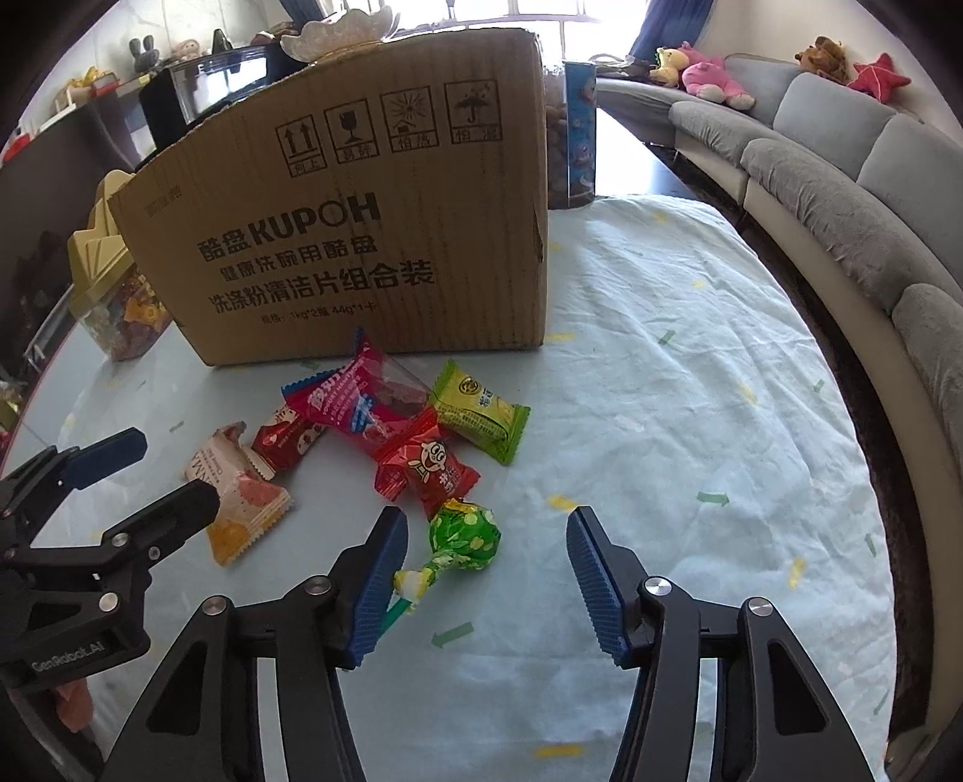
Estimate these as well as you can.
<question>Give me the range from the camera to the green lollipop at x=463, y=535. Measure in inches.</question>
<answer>4.6</answer>
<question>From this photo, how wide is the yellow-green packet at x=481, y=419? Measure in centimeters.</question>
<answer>2.2</answer>
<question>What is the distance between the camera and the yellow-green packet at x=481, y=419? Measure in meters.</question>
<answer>0.148</answer>
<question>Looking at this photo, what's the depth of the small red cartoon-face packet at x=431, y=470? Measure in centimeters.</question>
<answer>12.5</answer>
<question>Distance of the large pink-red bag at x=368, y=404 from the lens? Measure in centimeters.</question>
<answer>13.9</answer>
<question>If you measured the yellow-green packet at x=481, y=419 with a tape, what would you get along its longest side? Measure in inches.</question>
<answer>1.7</answer>
